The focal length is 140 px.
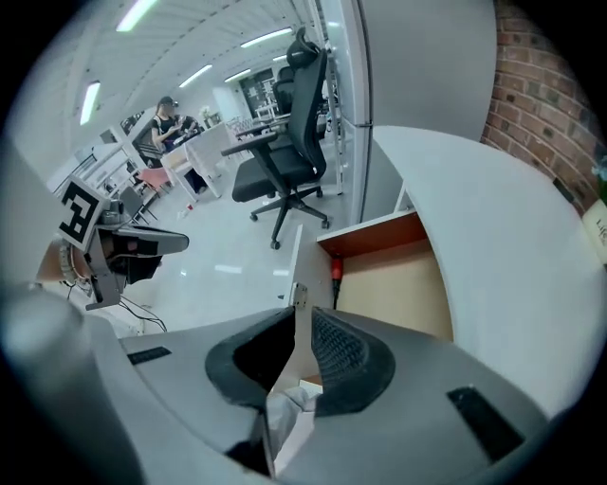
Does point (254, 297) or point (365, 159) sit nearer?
point (365, 159)

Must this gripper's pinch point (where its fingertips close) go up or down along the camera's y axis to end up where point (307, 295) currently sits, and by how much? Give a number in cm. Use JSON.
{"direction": "down", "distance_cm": 4.8}

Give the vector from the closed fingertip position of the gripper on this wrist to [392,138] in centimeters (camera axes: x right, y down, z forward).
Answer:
(11.4, -17.6, 2.9)

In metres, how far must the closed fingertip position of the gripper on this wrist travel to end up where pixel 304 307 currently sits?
0.142

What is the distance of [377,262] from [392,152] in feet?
0.832

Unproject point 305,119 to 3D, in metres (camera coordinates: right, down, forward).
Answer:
(0.010, -0.552, 0.544)

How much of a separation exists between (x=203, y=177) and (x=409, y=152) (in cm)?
188.3

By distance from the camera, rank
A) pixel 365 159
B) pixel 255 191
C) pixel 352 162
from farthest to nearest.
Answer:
pixel 255 191 → pixel 352 162 → pixel 365 159

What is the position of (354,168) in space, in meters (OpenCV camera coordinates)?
(0.190, -0.269, 0.487)

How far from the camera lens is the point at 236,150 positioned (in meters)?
0.472

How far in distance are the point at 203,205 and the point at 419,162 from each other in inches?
84.14

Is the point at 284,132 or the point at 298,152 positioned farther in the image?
the point at 284,132

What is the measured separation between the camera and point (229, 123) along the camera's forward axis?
2.069 m

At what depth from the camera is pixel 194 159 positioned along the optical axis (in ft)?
3.843

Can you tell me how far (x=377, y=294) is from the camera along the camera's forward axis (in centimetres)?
27.5

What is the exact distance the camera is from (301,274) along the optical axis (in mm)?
253

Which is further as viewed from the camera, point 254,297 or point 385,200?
point 254,297

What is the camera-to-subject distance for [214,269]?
39.54 inches

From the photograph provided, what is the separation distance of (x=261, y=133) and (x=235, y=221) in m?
0.794

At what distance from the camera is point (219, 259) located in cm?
105.4

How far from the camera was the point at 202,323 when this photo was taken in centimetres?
77.8

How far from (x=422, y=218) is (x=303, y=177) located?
0.719 metres

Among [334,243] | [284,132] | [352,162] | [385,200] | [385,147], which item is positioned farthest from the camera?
[284,132]

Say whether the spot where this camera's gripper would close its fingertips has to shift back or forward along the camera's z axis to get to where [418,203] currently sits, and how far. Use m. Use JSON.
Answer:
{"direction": "back", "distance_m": 0.024}

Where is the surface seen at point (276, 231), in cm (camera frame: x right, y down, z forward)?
(-18.4, -5.6, 95.6)

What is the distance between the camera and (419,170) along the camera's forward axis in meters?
0.097

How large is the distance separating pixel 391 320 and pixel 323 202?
106.1 cm
